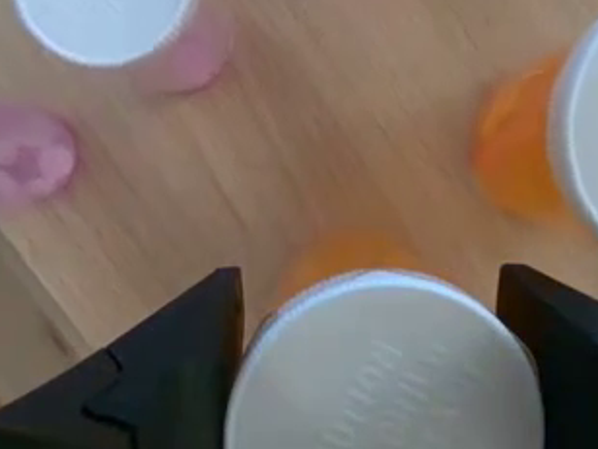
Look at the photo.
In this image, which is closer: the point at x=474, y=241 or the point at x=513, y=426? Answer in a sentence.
The nearer to the camera, of the point at x=474, y=241 and the point at x=513, y=426, is the point at x=513, y=426.

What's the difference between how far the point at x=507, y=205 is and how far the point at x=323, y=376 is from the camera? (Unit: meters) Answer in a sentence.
The distance from the camera to the point at x=507, y=205 exceeds that to the point at x=323, y=376 by 0.071 m.

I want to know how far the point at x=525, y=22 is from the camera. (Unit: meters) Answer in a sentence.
The range from the camera to the point at x=525, y=22 is 0.149 m.

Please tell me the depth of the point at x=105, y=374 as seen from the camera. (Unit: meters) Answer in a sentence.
The range from the camera to the point at x=105, y=374 is 0.070 m.

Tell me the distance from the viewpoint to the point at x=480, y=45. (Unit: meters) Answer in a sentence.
The point at x=480, y=45 has a depth from the camera of 0.150 m.

